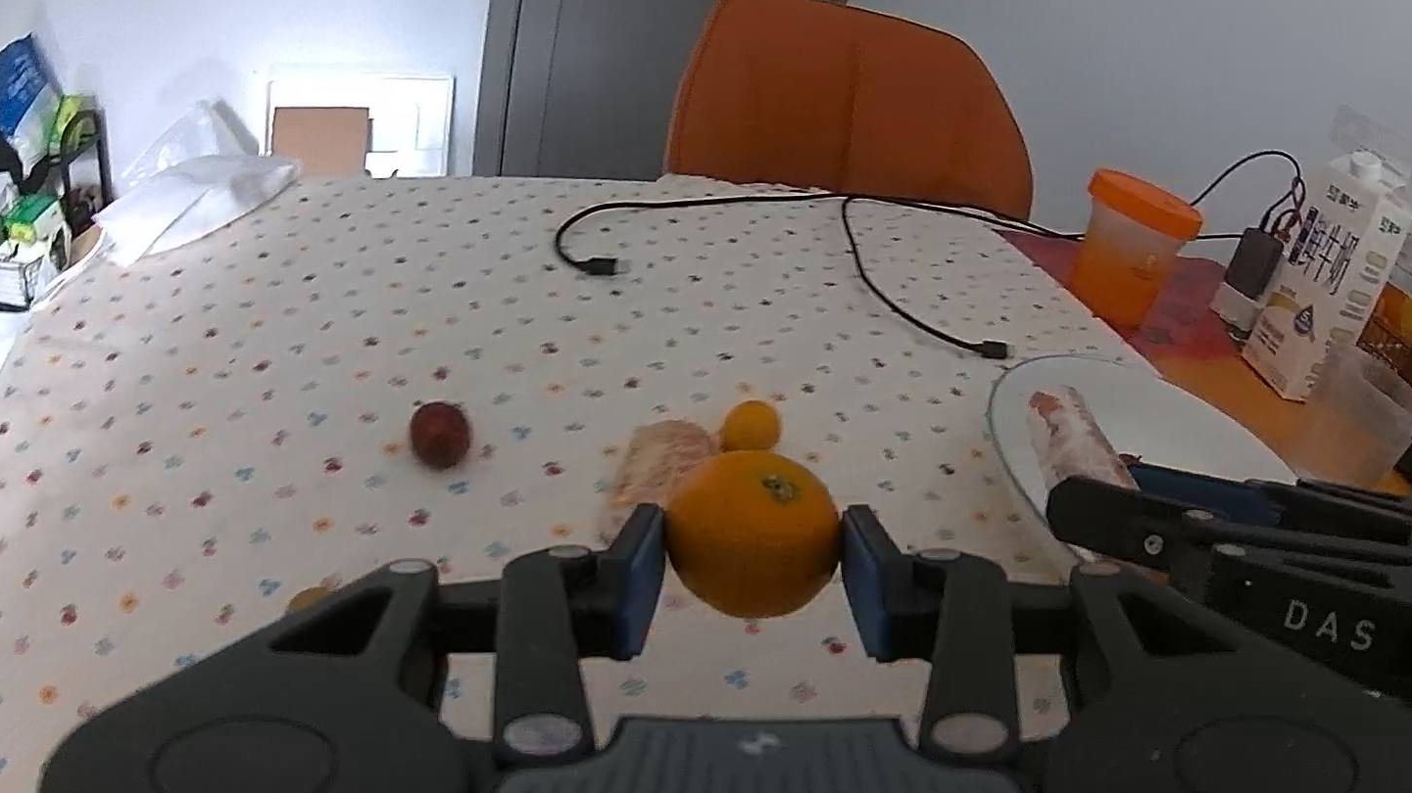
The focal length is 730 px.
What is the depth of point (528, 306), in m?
0.37
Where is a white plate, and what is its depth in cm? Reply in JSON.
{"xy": [1155, 421], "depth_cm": 36.7}
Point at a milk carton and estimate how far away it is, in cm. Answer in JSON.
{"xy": [1356, 217], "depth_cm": 43.7}
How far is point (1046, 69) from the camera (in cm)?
116.9
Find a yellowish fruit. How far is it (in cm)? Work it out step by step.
Position in the image: (753, 523)
Opposite edges: (752, 450), (752, 618)
Span in pixels = 618 - 450 = 168 px
Physical span ≈ 3.3 cm
Depth = focal length × physical span / span in pixels = 730 × 3.3 / 168 = 14.3 cm
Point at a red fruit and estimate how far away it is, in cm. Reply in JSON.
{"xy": [442, 435], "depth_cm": 25.4}
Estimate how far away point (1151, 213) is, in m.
0.50
